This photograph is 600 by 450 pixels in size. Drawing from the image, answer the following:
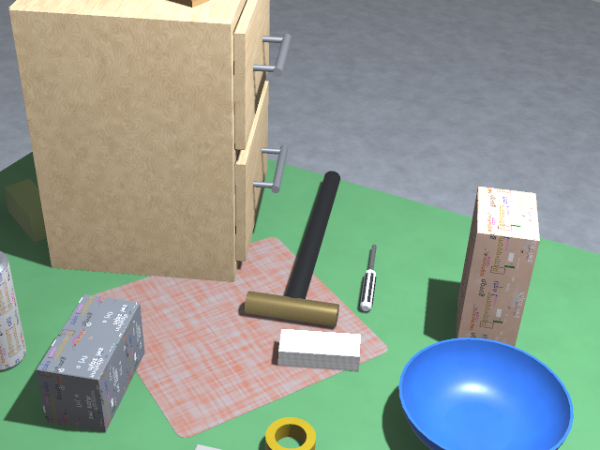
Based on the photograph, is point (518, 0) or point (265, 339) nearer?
point (265, 339)

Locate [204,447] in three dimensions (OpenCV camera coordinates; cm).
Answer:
(-9.0, 21.1, 80.5)

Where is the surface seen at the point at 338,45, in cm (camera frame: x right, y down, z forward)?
(16.8, -77.5, 367.0)

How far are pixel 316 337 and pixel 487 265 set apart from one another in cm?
20.6

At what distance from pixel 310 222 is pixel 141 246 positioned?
23.5 centimetres

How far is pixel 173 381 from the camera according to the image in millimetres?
929

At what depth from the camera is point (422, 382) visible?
90.9 cm

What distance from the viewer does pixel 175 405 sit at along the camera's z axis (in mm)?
900

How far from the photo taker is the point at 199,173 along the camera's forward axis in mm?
989

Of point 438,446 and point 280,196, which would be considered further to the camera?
point 280,196

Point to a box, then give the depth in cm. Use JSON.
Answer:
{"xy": [498, 264], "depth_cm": 90.8}

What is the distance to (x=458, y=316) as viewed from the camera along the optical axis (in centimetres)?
100.1

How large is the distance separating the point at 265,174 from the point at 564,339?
1.607 ft

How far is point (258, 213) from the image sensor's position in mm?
1208

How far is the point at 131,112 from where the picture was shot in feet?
3.12

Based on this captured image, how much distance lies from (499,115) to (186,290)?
2336 millimetres

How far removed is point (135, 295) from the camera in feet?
3.44

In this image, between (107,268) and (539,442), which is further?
(107,268)
